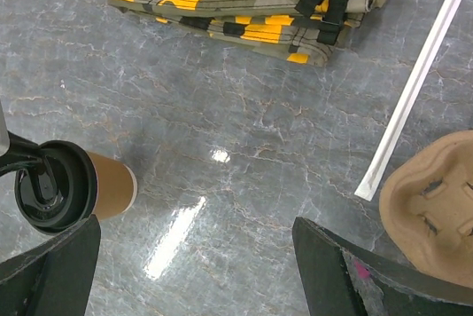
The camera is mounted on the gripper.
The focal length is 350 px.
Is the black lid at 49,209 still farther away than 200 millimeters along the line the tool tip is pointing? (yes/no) No.
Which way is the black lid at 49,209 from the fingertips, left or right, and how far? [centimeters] Left 13.2 centimeters.
